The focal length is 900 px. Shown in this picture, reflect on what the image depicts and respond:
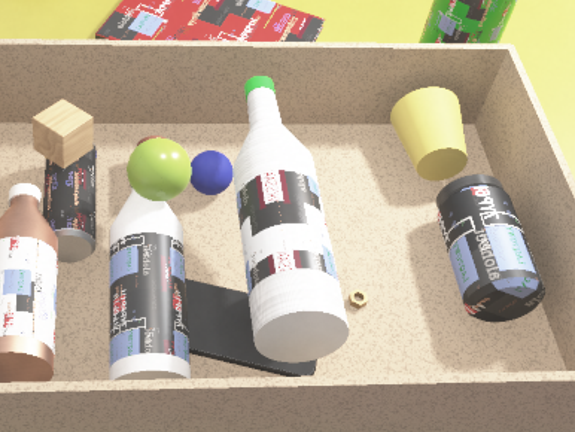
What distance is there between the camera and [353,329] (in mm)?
879

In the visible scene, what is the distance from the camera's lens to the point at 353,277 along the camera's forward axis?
918mm

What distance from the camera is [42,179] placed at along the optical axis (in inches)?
36.69

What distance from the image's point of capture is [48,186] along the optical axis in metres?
0.873

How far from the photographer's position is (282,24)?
44.68 inches

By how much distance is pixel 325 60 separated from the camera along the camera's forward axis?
96.8cm

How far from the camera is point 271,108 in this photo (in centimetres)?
87.9

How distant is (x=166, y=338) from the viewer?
0.757 meters
